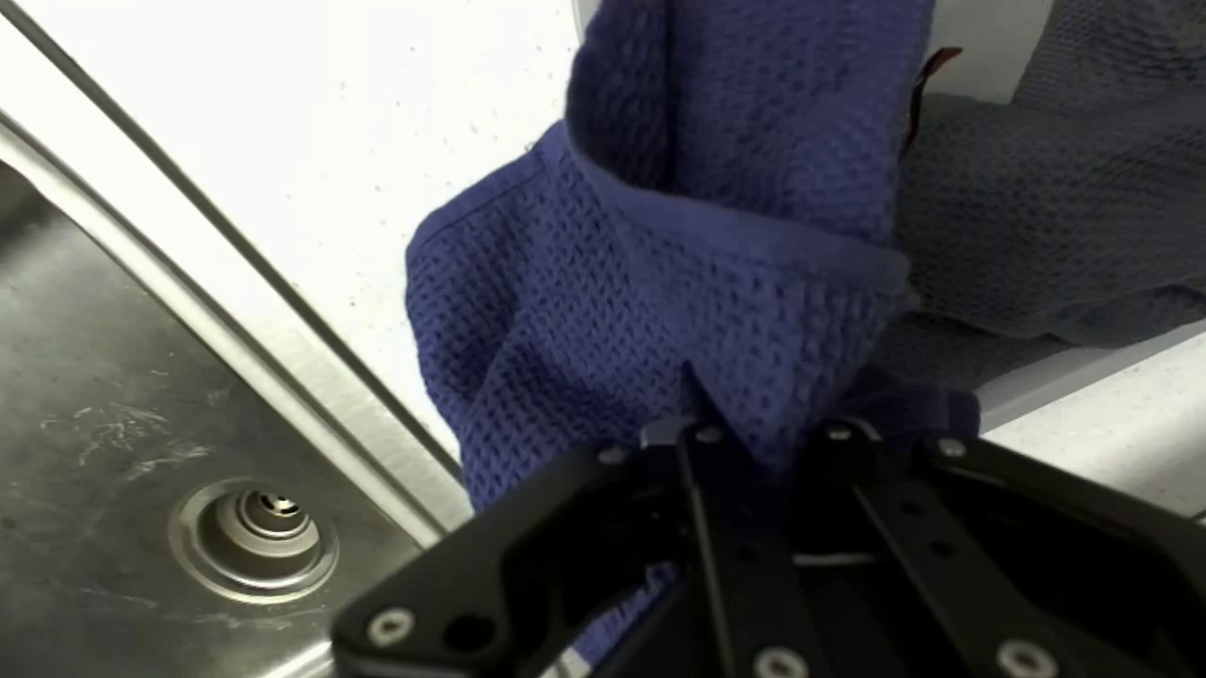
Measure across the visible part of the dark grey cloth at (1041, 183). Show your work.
Actual size: about 14.0 cm
Opposite edges: (1041, 40), (1041, 357)
Size in pixels = 357 - 40 = 317 px
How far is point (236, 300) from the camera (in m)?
0.301
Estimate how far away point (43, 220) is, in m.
0.394
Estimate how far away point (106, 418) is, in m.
0.461
